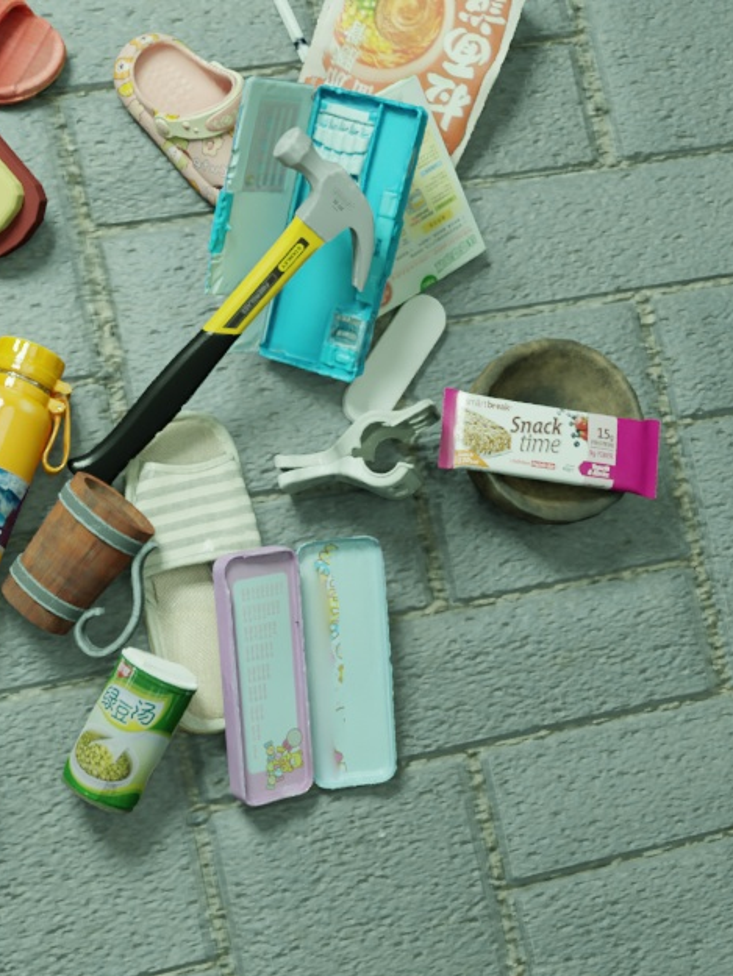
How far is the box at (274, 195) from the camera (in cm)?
117.6
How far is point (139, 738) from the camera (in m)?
1.111
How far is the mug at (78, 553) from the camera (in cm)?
114.4
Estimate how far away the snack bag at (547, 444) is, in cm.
120.9
